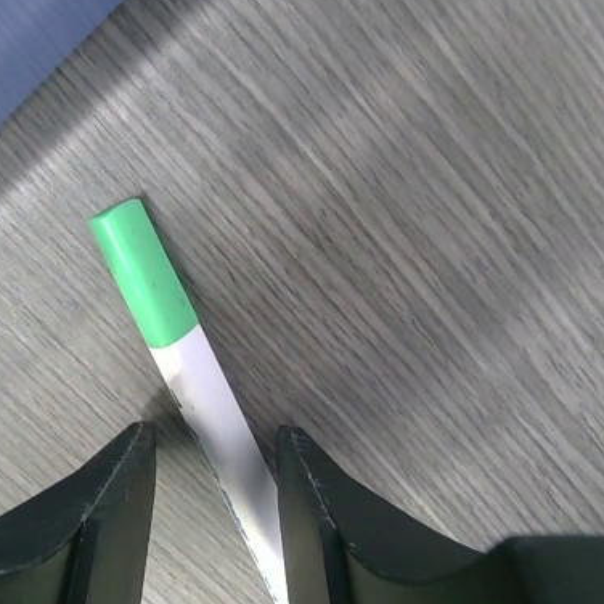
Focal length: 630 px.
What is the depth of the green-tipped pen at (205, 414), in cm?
14.3
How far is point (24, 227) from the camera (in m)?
0.14
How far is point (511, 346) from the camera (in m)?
0.14
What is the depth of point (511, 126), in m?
0.13
